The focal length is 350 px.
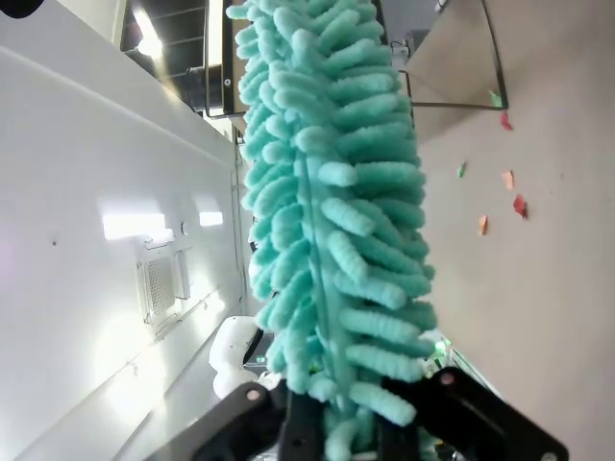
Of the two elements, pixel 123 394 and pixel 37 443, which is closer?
pixel 37 443

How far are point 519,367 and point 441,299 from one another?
1.111ft

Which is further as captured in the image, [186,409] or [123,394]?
[186,409]

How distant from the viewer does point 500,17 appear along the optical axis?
0.32 m

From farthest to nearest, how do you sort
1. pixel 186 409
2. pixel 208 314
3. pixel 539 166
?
pixel 208 314, pixel 186 409, pixel 539 166

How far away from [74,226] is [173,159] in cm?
174.5

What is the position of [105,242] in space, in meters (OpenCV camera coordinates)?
(-1.520, 0.011, 2.422)

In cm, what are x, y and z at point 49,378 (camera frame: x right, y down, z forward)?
(-158.2, 86.4, 166.7)

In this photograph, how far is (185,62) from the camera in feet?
15.07

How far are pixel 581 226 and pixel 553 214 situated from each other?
4.9 centimetres

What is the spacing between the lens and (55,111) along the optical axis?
1.78 m

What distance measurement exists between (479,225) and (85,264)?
2.48 m

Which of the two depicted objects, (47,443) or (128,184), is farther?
(128,184)

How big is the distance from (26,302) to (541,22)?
2344mm

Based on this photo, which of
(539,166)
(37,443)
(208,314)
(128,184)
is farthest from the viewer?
(208,314)

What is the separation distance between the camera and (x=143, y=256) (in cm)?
298.8

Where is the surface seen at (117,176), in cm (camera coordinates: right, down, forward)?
(-152.2, -53.7, 259.4)

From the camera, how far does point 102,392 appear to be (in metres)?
2.17

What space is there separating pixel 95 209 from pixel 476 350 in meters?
2.59

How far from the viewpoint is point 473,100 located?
44.4 centimetres

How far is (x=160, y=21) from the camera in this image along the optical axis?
14.273 ft

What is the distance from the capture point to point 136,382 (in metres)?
2.64

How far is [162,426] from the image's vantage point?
2953mm
